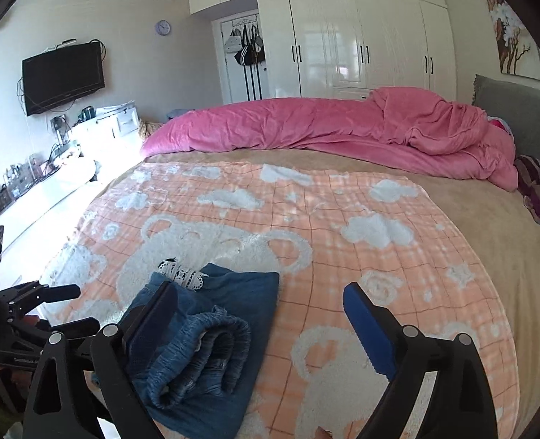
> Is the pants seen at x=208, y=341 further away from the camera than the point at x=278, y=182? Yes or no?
no
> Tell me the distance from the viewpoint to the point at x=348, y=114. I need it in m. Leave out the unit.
0.746
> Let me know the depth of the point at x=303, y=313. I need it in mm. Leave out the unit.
259
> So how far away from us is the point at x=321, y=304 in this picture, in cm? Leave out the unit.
26.9
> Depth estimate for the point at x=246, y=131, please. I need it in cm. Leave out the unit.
84.5
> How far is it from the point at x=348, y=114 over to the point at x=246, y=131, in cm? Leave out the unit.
41.1
